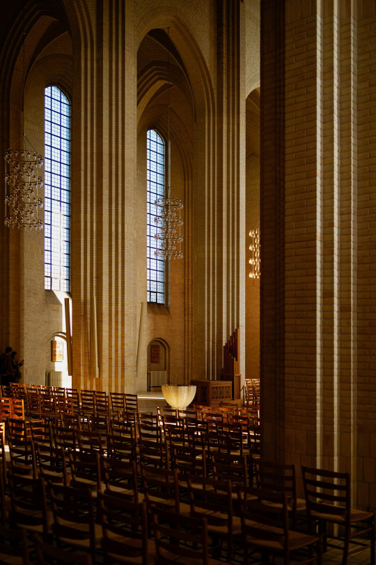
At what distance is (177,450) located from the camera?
7598mm

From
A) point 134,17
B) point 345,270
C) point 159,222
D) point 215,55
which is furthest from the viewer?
point 159,222

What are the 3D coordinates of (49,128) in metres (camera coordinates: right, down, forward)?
(-5.97, -6.63, 25.47)

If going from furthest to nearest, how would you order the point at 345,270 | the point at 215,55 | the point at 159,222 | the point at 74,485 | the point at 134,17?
the point at 159,222, the point at 215,55, the point at 134,17, the point at 345,270, the point at 74,485

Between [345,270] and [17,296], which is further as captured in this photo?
[17,296]

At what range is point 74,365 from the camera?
17484mm

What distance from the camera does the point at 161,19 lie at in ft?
66.0

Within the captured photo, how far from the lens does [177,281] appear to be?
31.3m

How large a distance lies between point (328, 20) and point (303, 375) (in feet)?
13.7

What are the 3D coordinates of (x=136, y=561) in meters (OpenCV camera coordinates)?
(-0.37, 1.99, 4.23)

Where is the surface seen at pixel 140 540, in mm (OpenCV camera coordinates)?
(-394, 2127, 4875)

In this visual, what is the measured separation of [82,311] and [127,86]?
6863 mm

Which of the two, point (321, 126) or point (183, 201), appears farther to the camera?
point (183, 201)

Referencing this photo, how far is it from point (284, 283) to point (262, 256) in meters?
0.62

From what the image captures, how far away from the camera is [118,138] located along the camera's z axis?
17.7 metres

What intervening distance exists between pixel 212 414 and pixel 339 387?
178 inches

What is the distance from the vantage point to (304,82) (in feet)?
23.0

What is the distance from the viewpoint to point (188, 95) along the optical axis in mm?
24375

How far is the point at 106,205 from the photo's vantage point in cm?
1741

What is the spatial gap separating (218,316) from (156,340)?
905cm

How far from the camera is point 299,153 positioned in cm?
704

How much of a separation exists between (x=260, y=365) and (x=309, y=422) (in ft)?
3.81

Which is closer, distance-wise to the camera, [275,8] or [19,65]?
[275,8]
